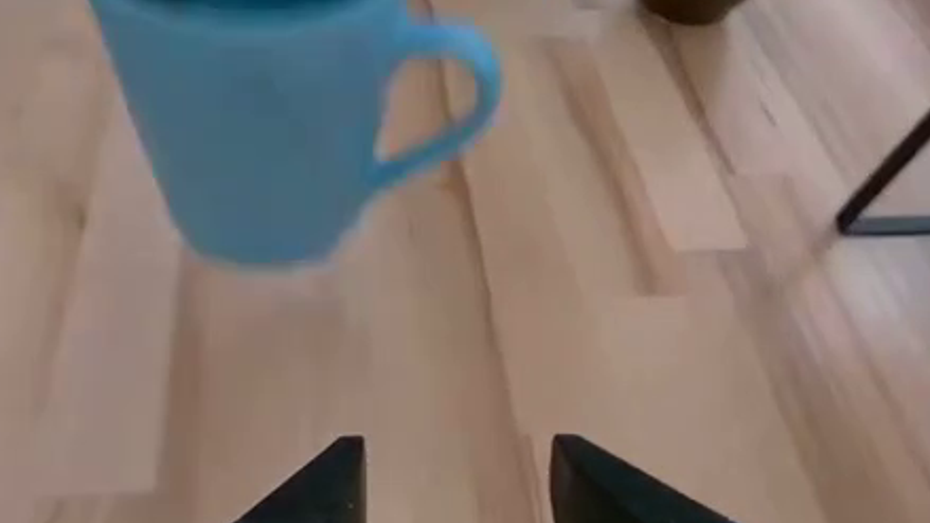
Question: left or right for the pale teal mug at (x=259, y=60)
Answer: left

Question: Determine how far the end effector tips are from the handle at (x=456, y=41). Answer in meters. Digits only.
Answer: 0.132

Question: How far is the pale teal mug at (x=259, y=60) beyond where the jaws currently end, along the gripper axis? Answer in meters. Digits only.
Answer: 0.081

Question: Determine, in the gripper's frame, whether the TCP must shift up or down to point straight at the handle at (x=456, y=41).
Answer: up

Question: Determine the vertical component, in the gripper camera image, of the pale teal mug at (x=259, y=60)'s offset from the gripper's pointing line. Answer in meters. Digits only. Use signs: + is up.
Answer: +0.061

